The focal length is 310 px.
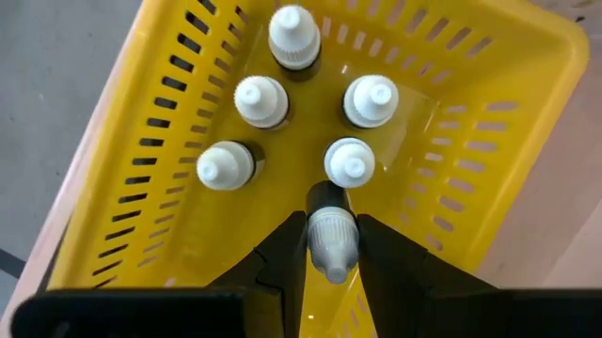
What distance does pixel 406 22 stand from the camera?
10.0 centimetres

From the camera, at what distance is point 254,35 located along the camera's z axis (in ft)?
0.43

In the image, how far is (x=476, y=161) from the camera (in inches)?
3.89

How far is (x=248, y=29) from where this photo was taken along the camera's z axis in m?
0.13

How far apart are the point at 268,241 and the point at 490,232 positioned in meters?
0.06

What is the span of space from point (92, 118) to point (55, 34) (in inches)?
45.76

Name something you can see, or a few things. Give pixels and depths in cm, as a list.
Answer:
- white-capped dropper bottle [331,238]: 9.2 cm
- yellow bin [169,122]: 10.8 cm

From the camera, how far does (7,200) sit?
105.2 cm

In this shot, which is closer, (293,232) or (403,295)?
(403,295)

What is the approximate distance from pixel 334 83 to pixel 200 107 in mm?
58

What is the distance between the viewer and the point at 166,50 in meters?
0.09

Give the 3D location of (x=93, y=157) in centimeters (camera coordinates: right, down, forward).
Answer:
(-6.0, -0.4, 8.6)

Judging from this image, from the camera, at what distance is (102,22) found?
959mm

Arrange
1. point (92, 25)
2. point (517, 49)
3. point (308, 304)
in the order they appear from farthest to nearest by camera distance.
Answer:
point (92, 25)
point (308, 304)
point (517, 49)

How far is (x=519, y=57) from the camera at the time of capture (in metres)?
0.09

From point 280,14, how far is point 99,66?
3.739 feet

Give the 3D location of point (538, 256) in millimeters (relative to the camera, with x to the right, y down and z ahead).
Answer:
(110, 40, 141)

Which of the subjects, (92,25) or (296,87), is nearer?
(296,87)
